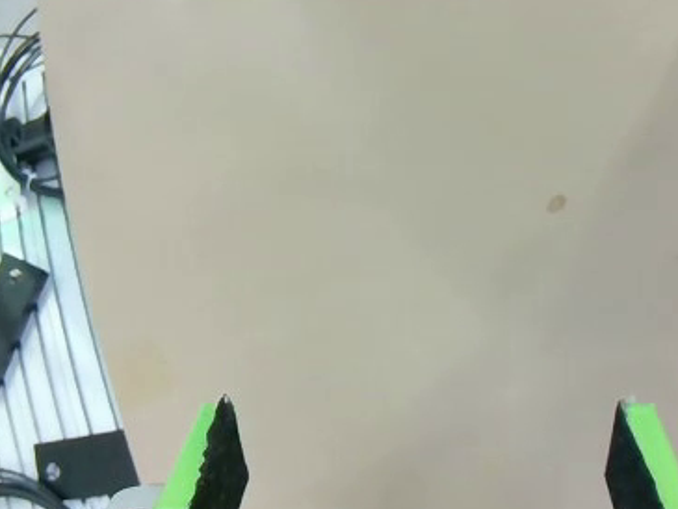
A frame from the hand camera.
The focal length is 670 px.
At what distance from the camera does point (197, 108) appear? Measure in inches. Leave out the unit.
21.8
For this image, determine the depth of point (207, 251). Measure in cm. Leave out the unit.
50.7
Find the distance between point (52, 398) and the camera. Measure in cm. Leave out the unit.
63.8
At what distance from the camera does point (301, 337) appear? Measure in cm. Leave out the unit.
47.4
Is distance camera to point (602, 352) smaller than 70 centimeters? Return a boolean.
true
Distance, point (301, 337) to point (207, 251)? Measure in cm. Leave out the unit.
10.0
